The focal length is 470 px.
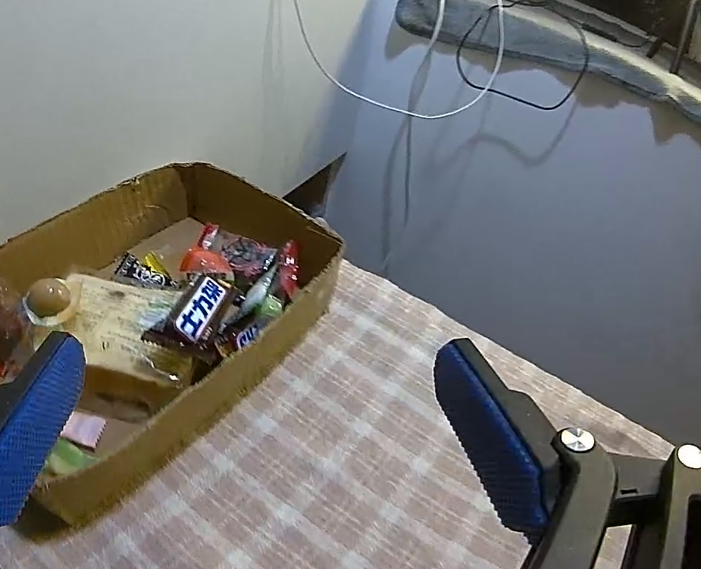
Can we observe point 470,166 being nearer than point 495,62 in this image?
No

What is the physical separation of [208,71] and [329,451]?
362 millimetres

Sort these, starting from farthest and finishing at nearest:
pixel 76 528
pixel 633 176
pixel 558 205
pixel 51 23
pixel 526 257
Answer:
pixel 526 257 > pixel 558 205 > pixel 633 176 > pixel 51 23 > pixel 76 528

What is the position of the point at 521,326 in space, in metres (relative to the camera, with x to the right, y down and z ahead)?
(0.321, 0.086, 0.833)

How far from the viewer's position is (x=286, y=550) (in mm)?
230

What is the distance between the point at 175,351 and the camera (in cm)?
25.9

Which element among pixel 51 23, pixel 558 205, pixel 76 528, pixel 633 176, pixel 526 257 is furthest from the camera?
pixel 526 257

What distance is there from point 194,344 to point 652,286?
2.376ft

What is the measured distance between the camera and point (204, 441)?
266mm

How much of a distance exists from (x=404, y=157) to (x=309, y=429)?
0.588m

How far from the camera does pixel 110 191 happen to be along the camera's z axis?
1.047ft

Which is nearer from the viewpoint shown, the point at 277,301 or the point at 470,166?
the point at 277,301

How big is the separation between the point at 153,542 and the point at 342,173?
2.432 feet

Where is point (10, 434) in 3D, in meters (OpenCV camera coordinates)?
(-0.061, 0.031, 0.067)

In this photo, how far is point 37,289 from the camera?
9.19 inches

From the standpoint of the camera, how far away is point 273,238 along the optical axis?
36.9cm

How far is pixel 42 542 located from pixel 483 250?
0.753 meters

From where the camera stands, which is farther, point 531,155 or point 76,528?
point 531,155

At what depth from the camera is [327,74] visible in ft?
2.027

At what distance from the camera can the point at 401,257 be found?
2.932 feet

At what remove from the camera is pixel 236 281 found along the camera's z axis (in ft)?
1.099

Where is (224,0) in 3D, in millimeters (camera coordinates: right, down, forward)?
(-111, -268, 372)

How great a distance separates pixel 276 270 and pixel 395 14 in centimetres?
51.7
